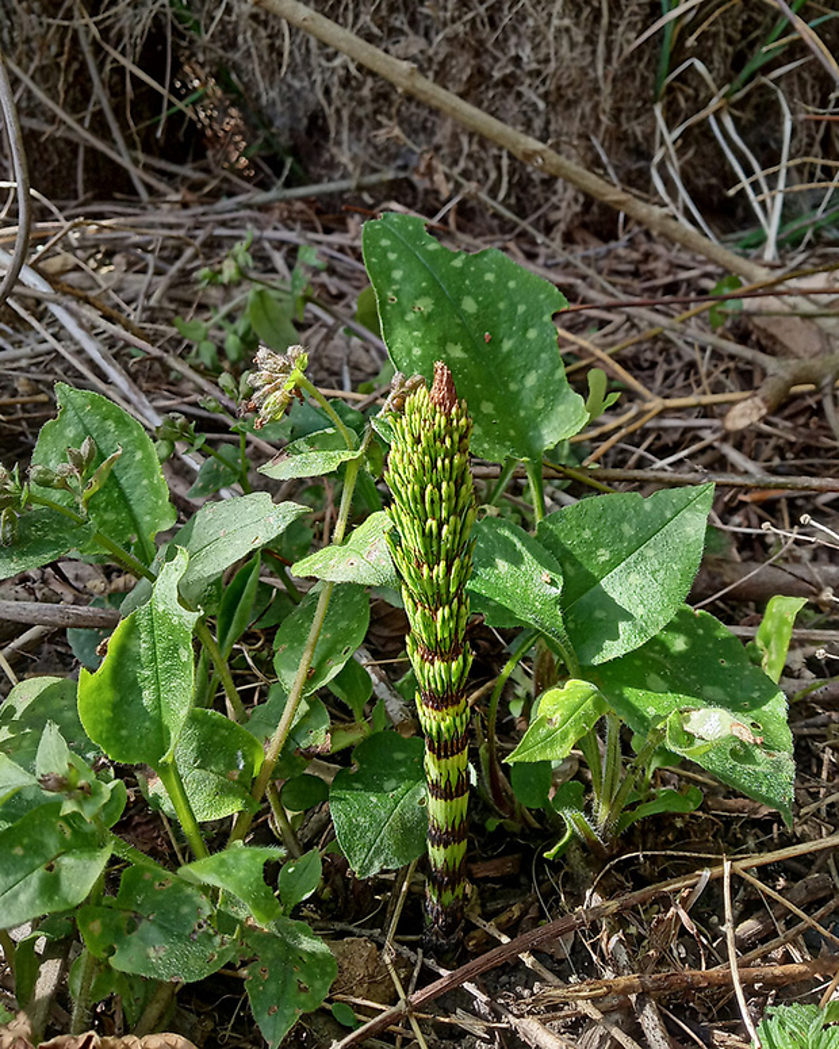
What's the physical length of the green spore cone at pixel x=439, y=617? 182 millimetres
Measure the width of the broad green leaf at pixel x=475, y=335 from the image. 60 millimetres
